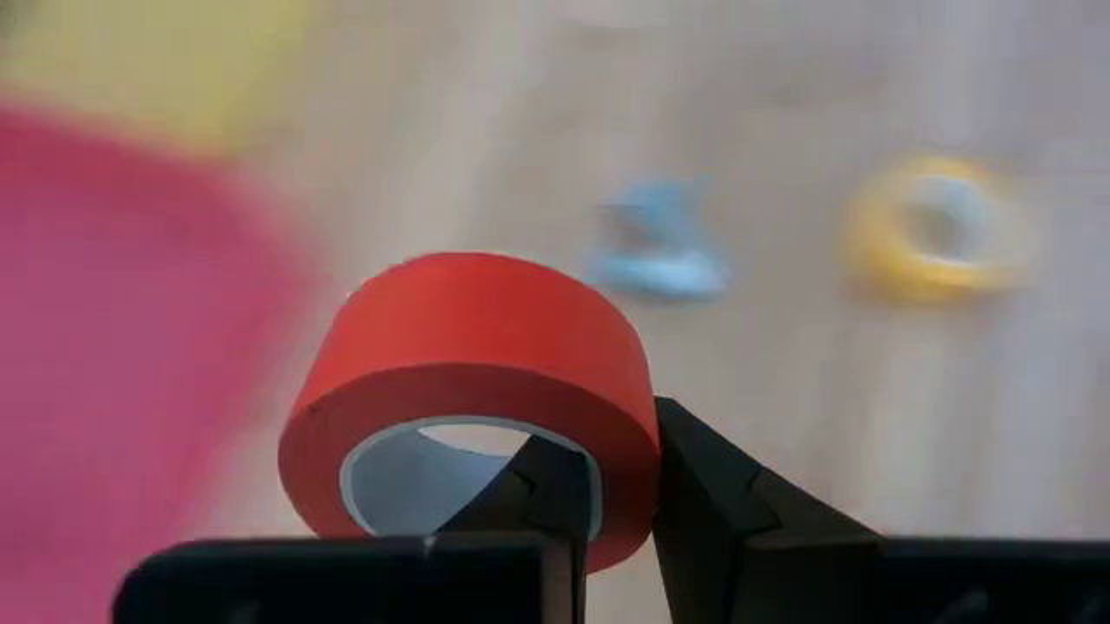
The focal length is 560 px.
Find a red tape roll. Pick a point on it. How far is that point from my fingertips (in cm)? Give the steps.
Where the fingertips would meet: pixel (611, 416), depth: about 11.0 cm
Red tape roll: pixel (472, 338), depth: about 7.4 cm
Forward = object depth - fingertip depth = 7.4 - 11.0 = -3.6 cm
Right of the fingertips: about -2.2 cm
Down from the fingertips: about -1.6 cm
Total distance = sqrt(forward^2 + right^2 + down^2) = sqrt((-3.6)^2 + (-2.2)^2 + (-1.6)^2) = 4.5 cm
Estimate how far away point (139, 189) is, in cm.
27.1
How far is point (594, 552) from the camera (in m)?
0.09
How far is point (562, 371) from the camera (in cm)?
7.5
